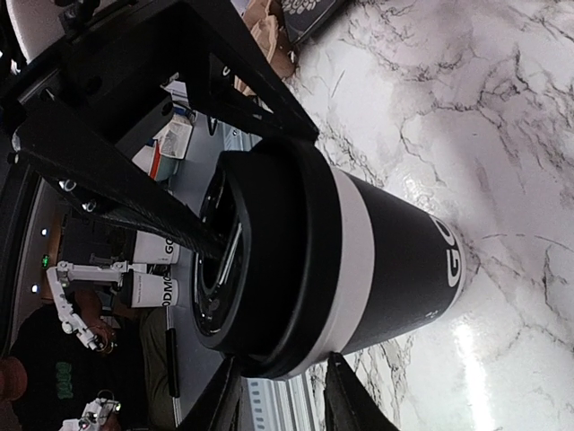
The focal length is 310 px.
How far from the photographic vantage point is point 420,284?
0.11 meters

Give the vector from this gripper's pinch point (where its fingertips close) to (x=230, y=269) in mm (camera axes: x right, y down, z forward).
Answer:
(-17, -34, 1)

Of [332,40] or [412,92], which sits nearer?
[412,92]

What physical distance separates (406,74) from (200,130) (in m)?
0.56

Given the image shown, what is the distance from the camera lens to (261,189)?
8.7 cm

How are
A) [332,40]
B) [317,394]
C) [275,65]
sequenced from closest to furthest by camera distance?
1. [317,394]
2. [332,40]
3. [275,65]

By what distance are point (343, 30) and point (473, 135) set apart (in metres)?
0.19

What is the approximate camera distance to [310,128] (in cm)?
11.7

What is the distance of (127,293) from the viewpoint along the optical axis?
0.58 m

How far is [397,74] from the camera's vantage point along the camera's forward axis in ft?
0.67

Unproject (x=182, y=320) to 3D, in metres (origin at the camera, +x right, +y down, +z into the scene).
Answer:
(-0.199, 0.219, 0.588)

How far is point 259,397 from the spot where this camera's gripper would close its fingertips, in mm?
259

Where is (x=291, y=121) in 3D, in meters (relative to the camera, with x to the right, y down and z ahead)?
(0.005, -0.036, 0.119)

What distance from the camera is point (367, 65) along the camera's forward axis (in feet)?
0.77

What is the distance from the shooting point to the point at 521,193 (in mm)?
122

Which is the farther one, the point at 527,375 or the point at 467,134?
the point at 467,134

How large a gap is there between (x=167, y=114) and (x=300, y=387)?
0.24 metres

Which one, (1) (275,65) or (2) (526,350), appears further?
(1) (275,65)

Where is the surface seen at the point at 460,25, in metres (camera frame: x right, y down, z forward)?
(0.122, -0.126, 0.157)

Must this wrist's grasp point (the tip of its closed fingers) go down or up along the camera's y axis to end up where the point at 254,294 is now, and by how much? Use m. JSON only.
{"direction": "up", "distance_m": 0.031}

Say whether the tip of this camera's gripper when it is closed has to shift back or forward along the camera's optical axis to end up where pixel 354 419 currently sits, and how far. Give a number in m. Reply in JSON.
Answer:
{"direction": "back", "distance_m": 0.035}

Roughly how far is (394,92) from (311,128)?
128mm

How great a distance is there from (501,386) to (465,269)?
0.07 m

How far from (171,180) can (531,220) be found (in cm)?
89.4

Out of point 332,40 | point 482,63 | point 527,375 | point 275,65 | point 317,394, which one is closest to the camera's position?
point 527,375

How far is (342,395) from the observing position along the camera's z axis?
0.229ft

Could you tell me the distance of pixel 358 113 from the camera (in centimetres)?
23.8
